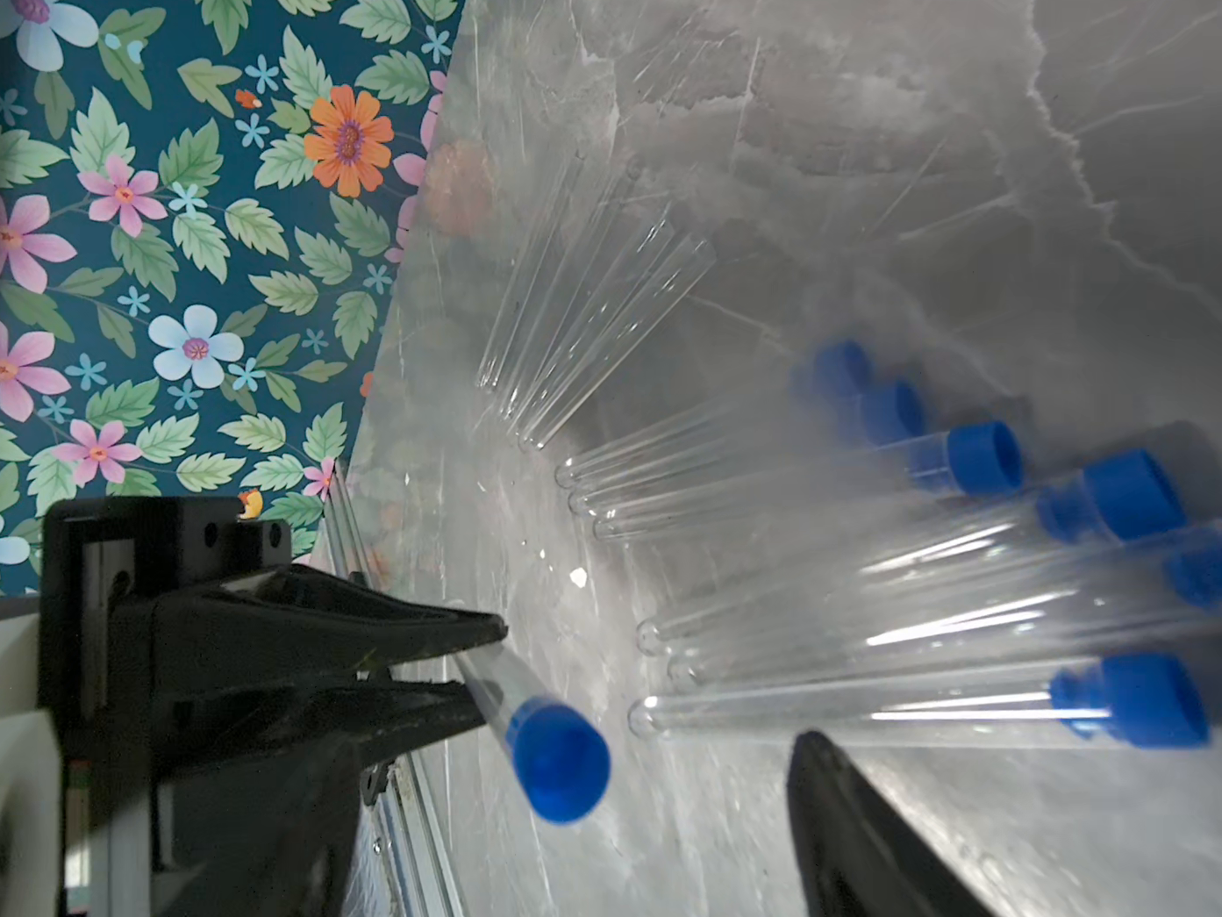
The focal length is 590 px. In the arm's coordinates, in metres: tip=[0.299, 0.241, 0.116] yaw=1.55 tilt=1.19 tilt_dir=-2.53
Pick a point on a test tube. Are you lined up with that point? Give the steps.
Test tube: at (1082, 700)
Going straight down, the gripper lands at: (904, 740)
Error right in the image: about 0.042 m
Error up in the image: about 0.010 m
Image right, in the arm's axes = (cos(yaw), sin(yaw)) = (cos(1.55), sin(1.55)) = (0.021, 1.000)
Image up, in the arm's axes = (-sin(yaw), cos(yaw)) = (-1.000, 0.021)
Move = error right * image right + error up * image up = 0.042 * (0.021, 1.000) + 0.010 * (-1.000, 0.021) = (-0.009, 0.042) m
Goal = tip + move = (0.299, 0.241) + (-0.009, 0.042) = (0.290, 0.283) m
Length of the move = sqrt((-0.009)^2 + 0.042^2) = 0.043 m
Lined up (within 0.02 m)? 0.043 >= 0.02, so no
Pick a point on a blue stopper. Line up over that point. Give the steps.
Blue stopper: at (1139, 686)
Going straight down, the gripper lands at: (904, 740)
Error right in the image: about 0.052 m
Error up in the image: about 0.012 m
Image right, in the arm's axes = (cos(yaw), sin(yaw)) = (cos(1.55), sin(1.55)) = (0.021, 1.000)
Image up, in the arm's axes = (-sin(yaw), cos(yaw)) = (-1.000, 0.021)
Move = error right * image right + error up * image up = 0.052 * (0.021, 1.000) + 0.012 * (-1.000, 0.021) = (-0.011, 0.052) m
Goal = tip + move = (0.299, 0.241) + (-0.011, 0.052) = (0.288, 0.293) m
Length of the move = sqrt((-0.011)^2 + 0.052^2) = 0.053 m
Lined up to begin with (within 0.02 m)? 0.053 >= 0.02, so no
